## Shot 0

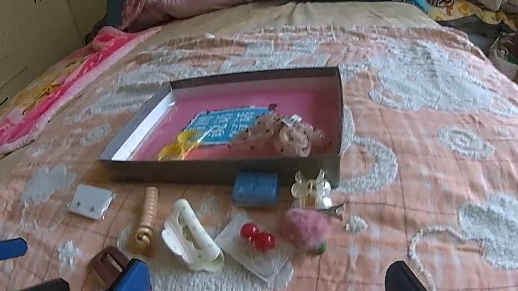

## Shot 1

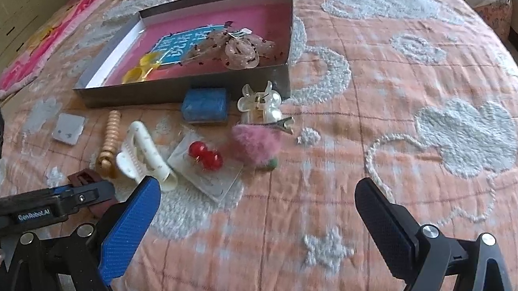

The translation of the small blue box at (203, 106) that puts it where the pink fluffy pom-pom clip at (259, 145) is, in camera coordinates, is 2.0 inches right, 1.2 inches down and 1.6 inches back.
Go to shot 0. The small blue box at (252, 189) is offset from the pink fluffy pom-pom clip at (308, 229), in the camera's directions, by 1.8 inches left, 1.3 inches up and 1.8 inches forward.
